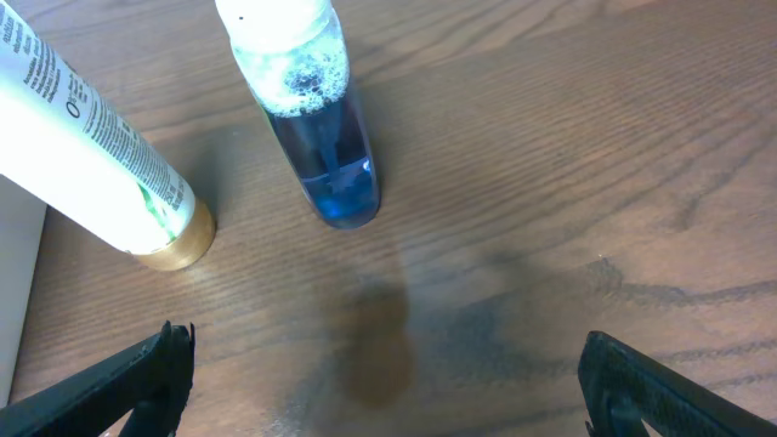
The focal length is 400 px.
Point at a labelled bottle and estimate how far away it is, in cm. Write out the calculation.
Position in the image: (77, 157)
Endpoints: (34, 194), (115, 113)
Apparent size = √((115 - 34)² + (194 - 113)²) = 115 px
Real size ≈ 4.5 cm
Distance = focal length · real size / apparent size = 400 · 4.5 / 115 = 15.7 cm
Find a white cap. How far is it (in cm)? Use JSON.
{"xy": [271, 26], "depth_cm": 12.9}
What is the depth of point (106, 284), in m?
0.228
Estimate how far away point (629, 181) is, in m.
0.223
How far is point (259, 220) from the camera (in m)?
0.240
